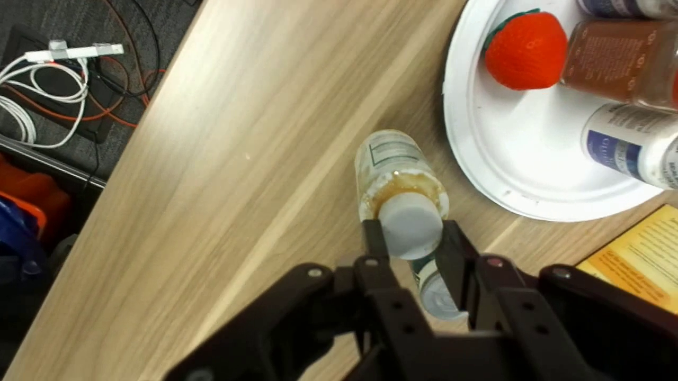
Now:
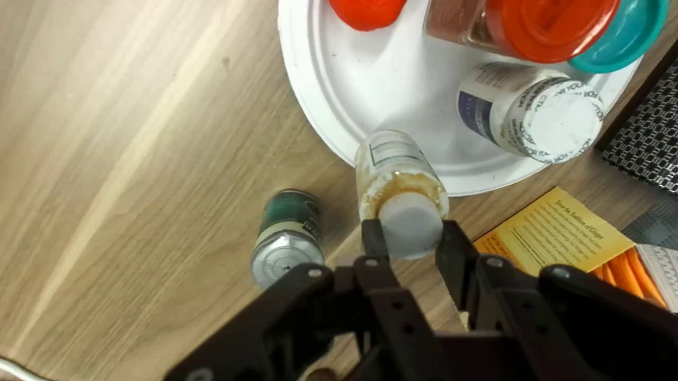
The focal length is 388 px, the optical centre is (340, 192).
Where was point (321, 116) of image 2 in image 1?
[471, 161]
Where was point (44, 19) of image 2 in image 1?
[234, 95]
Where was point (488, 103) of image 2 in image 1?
[636, 146]
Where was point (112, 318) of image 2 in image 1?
hidden
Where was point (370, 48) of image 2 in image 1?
[510, 99]
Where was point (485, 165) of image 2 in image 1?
[609, 192]
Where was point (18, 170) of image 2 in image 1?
[195, 221]
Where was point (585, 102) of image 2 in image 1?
out of view
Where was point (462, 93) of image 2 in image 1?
[592, 132]
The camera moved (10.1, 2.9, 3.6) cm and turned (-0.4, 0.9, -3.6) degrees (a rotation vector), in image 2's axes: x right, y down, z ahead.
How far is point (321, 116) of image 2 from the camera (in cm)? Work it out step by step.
Match in image 1: (471, 161)
Lens distortion: small
Without the rotation = (471, 161) rotated by (0.4, -0.9, 3.6) degrees = (466, 167)
Parallax in x = 466 - 321 = 145 px
Pixels from centre = 466 - 340 = 126 px
Depth = (focal length × move right - pixels from centre × move ahead) / parallax = (388 × 10.1 - 126 × 3.6) / 145 = (3918.8 - 453.6) / 145 = 3465.2 / 145 = 23.9 cm
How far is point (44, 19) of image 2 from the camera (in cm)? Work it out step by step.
Match in image 1: (234, 95)
Lens distortion: small
Without the rotation = (234, 95) rotated by (0.4, -0.9, 3.6) degrees = (234, 85)
Parallax in x = 234 - 44 = 190 px
Pixels from centre = 234 - 340 = -106 px
Depth = (focal length × move right - pixels from centre × move ahead) / parallax = (388 × 10.1 - (-106) × 3.6) / 190 = (3918.8 - (-381.6)) / 190 = 4300.4 / 190 = 22.6 cm
